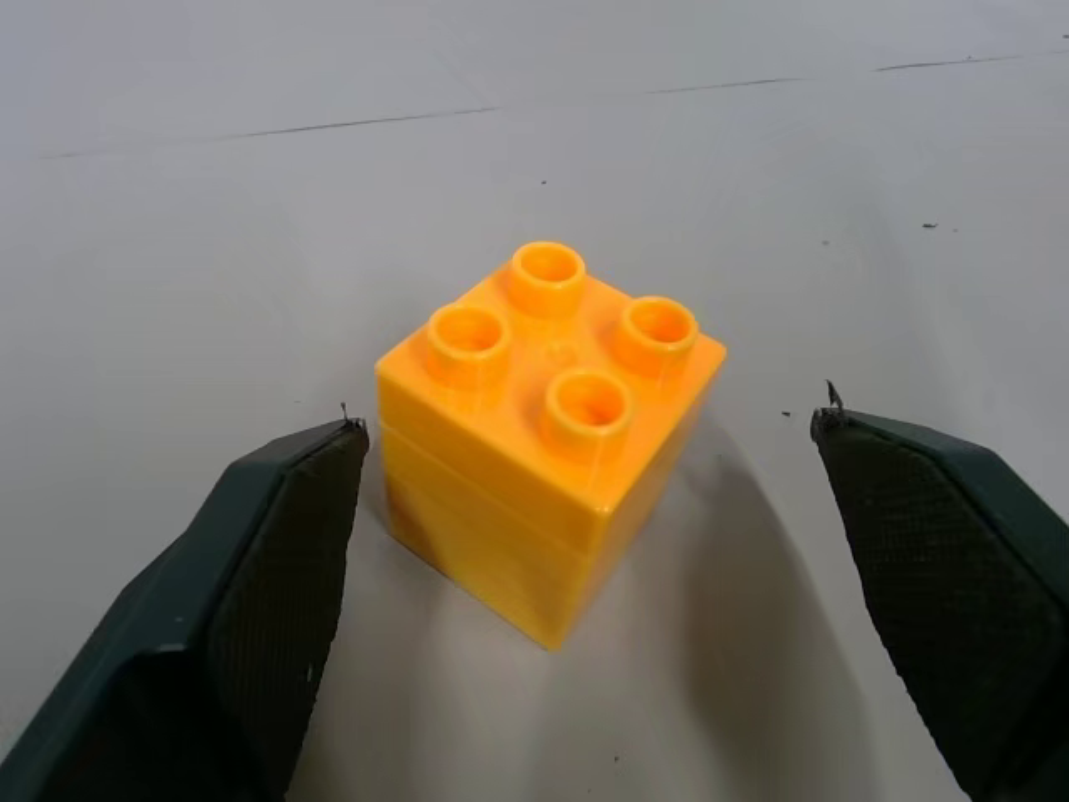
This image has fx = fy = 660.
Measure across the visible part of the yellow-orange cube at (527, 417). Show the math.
Physical size ≈ 4.9 cm
Endpoints: (429, 561), (615, 289)
Size in the image = √((615 − 429)² + (561 − 289)²) = 330 px
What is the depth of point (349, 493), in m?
0.093
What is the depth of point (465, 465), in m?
0.081
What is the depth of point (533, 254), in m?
0.093
